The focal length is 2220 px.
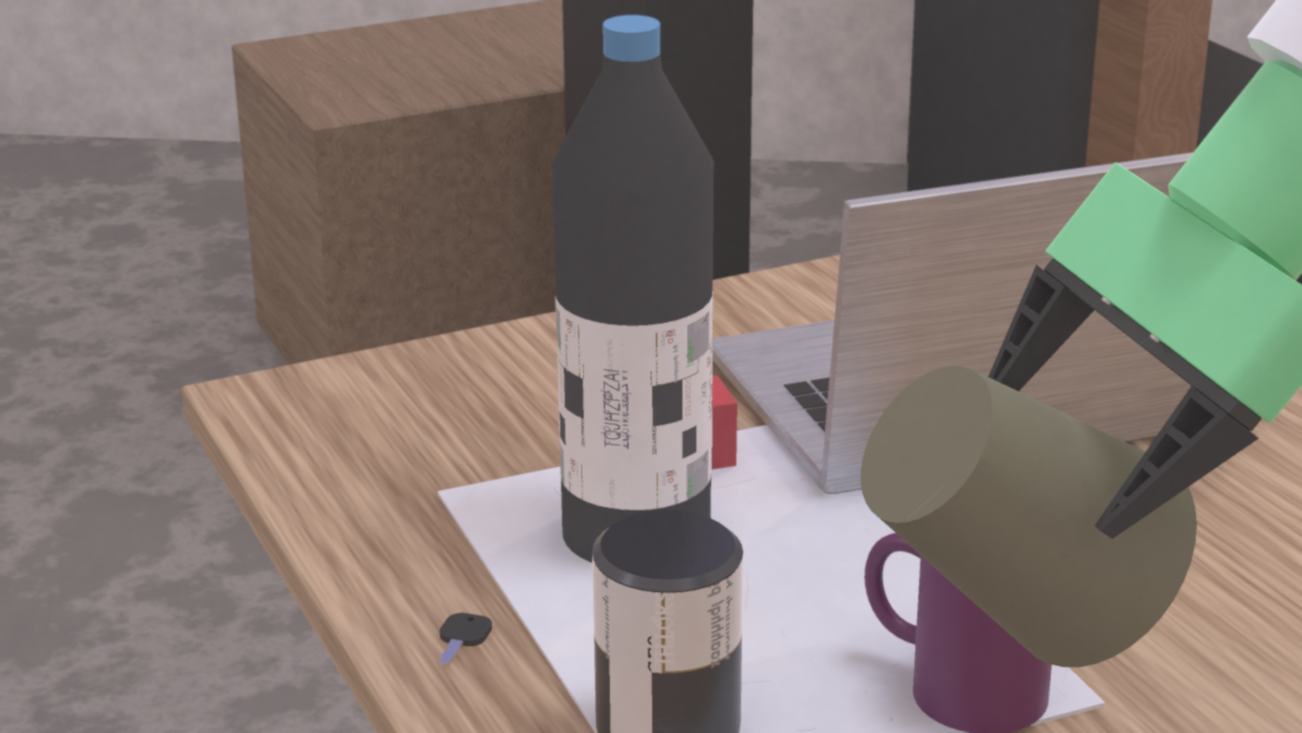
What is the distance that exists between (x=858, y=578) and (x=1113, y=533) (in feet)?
1.624

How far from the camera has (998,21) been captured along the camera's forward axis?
2.828m

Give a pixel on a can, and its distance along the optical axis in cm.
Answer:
(668, 625), 106.2 cm

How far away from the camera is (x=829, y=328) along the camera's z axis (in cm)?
153.2

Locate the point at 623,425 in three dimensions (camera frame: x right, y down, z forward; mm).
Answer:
(-15, 33, 1230)

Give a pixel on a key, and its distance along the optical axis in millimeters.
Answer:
(462, 633), 1211 millimeters

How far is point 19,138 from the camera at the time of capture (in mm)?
4456

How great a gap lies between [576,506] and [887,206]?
246 mm

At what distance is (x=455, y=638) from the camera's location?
47.52 inches

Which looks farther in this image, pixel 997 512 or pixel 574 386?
pixel 574 386

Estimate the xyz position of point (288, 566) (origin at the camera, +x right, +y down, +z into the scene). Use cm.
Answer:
(-21.2, 11.7, 129.6)

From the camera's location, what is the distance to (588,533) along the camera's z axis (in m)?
1.272

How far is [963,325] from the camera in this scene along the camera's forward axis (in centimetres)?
131.1

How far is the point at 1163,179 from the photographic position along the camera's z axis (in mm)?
1303

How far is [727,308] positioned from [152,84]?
303.1cm

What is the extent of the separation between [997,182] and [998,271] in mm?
58

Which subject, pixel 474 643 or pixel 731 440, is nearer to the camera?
pixel 474 643

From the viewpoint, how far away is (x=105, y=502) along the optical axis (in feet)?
10.283

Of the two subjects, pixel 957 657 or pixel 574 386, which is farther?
pixel 574 386
